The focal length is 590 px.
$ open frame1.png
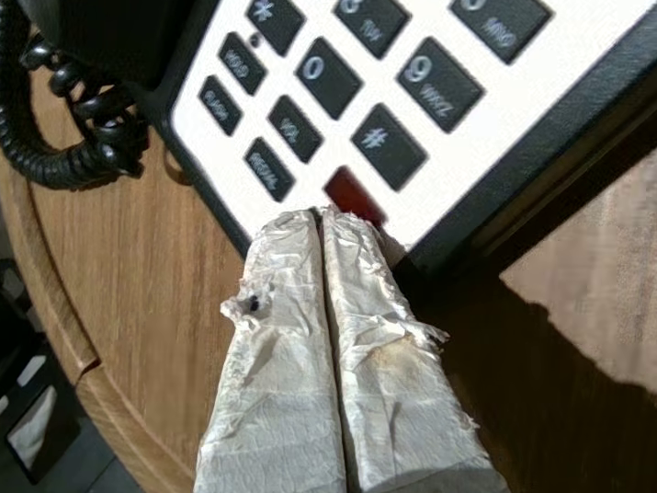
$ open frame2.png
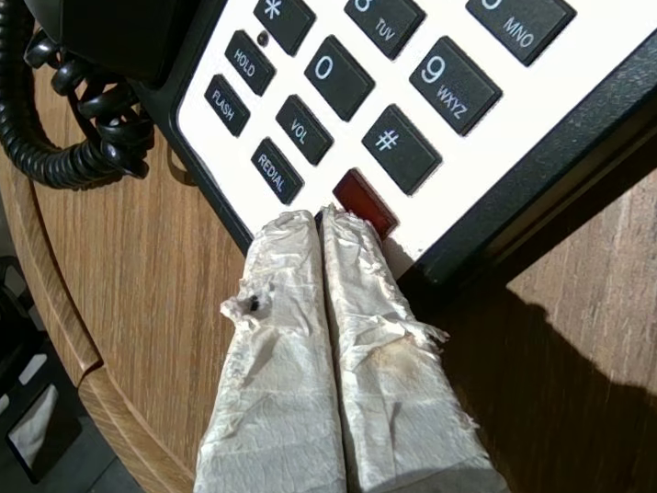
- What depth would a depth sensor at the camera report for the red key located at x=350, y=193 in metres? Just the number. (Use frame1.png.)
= 0.12
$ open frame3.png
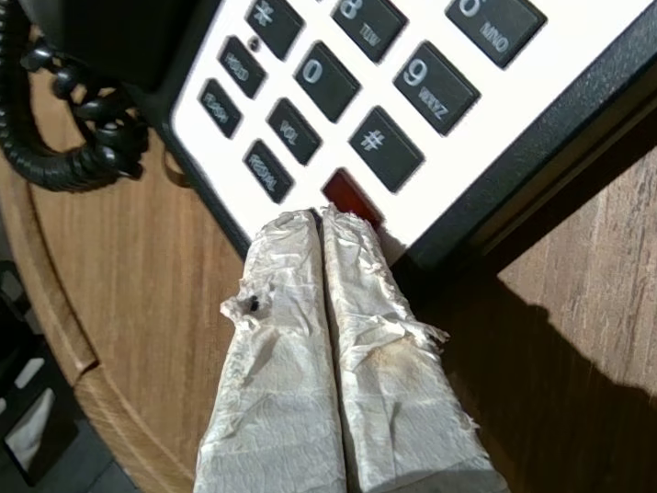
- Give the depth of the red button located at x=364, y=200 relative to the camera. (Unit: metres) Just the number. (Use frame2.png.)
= 0.12
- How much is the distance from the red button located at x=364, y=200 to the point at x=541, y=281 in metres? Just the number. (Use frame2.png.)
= 0.05
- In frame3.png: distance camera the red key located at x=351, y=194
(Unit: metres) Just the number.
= 0.12
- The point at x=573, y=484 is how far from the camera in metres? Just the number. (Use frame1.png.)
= 0.14
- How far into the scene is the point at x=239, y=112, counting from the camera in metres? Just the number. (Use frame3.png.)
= 0.14
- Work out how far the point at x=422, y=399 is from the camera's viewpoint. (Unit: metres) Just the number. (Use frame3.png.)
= 0.08
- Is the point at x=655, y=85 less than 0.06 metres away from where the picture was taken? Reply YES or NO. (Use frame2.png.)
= NO
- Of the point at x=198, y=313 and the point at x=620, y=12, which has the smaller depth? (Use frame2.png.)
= point at x=620, y=12
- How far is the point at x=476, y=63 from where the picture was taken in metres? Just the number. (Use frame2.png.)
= 0.10
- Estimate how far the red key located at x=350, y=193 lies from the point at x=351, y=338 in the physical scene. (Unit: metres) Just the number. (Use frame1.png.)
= 0.04
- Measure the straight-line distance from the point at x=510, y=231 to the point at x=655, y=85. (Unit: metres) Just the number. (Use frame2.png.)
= 0.03
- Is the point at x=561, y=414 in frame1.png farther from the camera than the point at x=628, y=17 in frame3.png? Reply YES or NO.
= YES
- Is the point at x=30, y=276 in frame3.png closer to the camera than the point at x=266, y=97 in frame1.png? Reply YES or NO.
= NO
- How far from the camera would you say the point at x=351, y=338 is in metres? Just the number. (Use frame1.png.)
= 0.09
